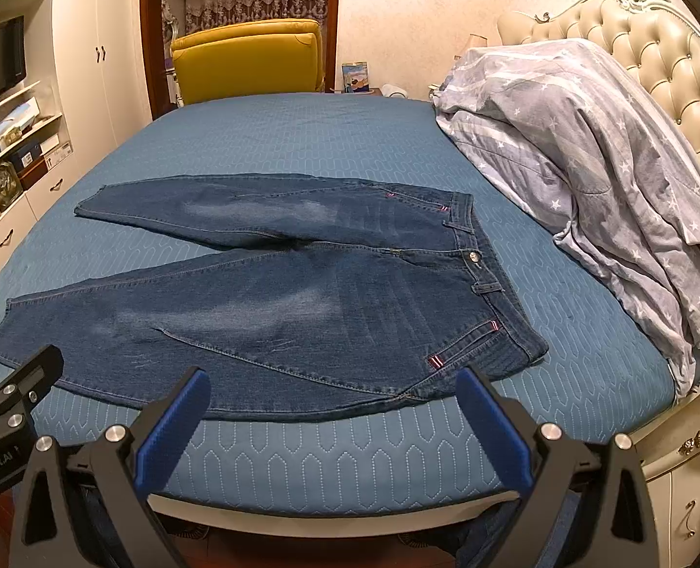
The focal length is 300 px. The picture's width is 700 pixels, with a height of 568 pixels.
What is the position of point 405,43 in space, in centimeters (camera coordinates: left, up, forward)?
(-43.6, 177.7, 166.2)

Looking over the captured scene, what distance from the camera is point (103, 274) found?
0.38 m

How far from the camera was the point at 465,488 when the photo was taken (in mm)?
233

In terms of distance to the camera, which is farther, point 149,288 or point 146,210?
point 146,210

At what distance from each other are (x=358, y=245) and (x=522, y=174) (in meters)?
0.50

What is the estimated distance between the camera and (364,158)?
2.422ft

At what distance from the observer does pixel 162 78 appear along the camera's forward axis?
5.982 feet

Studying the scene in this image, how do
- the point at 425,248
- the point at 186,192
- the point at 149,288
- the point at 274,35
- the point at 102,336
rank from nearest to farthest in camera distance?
1. the point at 102,336
2. the point at 149,288
3. the point at 425,248
4. the point at 186,192
5. the point at 274,35

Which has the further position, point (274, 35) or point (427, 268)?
point (274, 35)

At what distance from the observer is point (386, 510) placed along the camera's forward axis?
0.22m

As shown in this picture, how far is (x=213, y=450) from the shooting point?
0.24 meters

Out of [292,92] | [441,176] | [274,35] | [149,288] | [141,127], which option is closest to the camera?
[149,288]

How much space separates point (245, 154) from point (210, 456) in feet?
2.42

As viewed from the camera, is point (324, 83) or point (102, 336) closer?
point (102, 336)

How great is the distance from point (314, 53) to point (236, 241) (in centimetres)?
143.9

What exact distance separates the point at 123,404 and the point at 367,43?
7.915ft

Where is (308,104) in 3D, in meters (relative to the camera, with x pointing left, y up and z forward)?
(0.181, 0.824, 1.191)

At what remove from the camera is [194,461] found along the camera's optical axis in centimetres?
22.9

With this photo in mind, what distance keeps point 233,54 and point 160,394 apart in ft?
5.45

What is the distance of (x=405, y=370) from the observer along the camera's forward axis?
1.028 feet

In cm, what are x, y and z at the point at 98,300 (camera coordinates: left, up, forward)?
(38.0, -2.4, 33.7)

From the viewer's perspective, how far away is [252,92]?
138.3cm

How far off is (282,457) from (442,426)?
16.7cm
